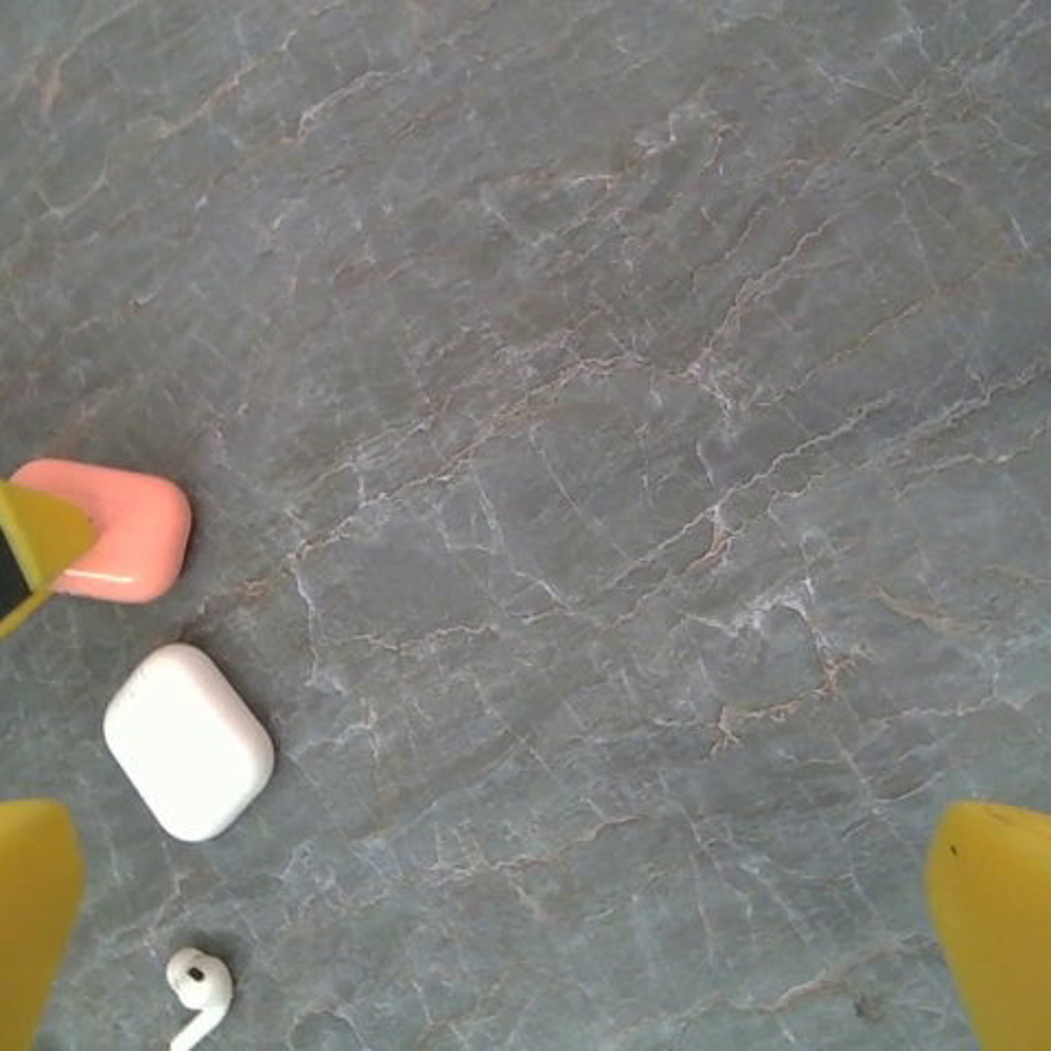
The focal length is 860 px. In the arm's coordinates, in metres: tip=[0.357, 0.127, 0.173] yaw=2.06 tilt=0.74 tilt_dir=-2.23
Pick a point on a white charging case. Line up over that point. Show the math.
White charging case: at (195, 754)
Going straight down, the gripper lands at: (697, 754)
Gap right in the image ≈ -0.152 m
Gap up in the image ≈ -0.002 m
Image right, in the arm's axes = (cos(yaw), sin(yaw)) = (cos(2.06), sin(2.06)) = (-0.470, 0.883)
Image up, in the arm's axes = (-sin(yaw), cos(yaw)) = (-0.883, -0.470)
Move = gap right × image right + gap up × image up = -0.152 × (-0.470, 0.883) + (-0.002) × (-0.883, -0.470) = (0.073, -0.133) m
Target = tip + move = (0.357, 0.127) + (0.073, -0.133) = (0.430, -0.006) m
Length of the move = √(0.073² + (-0.133)²) = 0.152 m
Lined up before moving (within 0.02 m)? 0.152 ≥ 0.02, so no
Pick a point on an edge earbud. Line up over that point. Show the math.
Edge earbud: at (200, 979)
Going straight down, the gripper lands at: (697, 754)
Gap right in the image ≈ -0.151 m
Gap up in the image ≈ -0.069 m
Image right, in the arm's axes = (cos(yaw), sin(yaw)) = (cos(2.06), sin(2.06)) = (-0.470, 0.883)
Image up, in the arm's axes = (-sin(yaw), cos(yaw)) = (-0.883, -0.470)
Move = gap right × image right + gap up × image up = -0.151 × (-0.470, 0.883) + (-0.069) × (-0.883, -0.470) = (0.132, -0.101) m
Target = tip + move = (0.357, 0.127) + (0.132, -0.101) = (0.489, 0.026) m
Length of the move = √(0.132² + (-0.101)²) = 0.166 m
Lined up before moving (within 0.02 m)? 0.166 ≥ 0.02, so no
